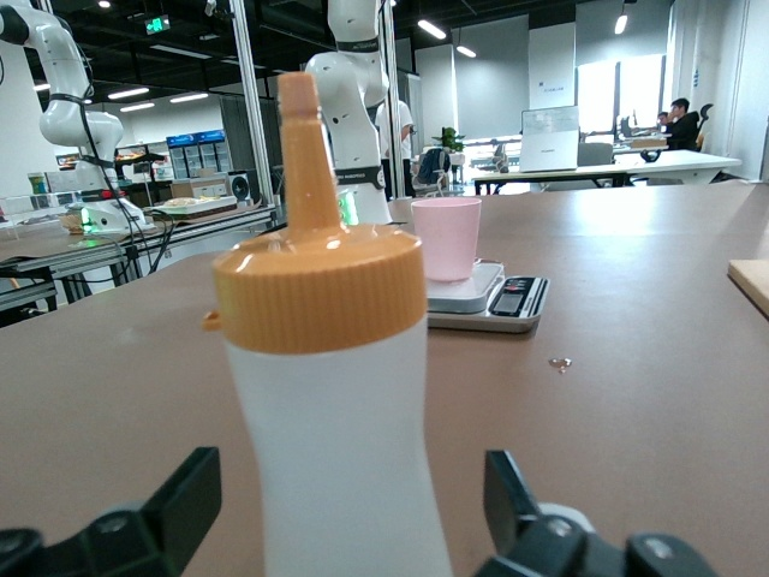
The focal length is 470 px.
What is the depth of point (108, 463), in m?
0.303
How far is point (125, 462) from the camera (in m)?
0.303
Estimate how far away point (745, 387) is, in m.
0.325
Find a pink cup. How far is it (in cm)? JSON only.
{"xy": [447, 222], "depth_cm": 47.8}
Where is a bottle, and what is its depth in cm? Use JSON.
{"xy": [321, 297], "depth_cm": 9.5}
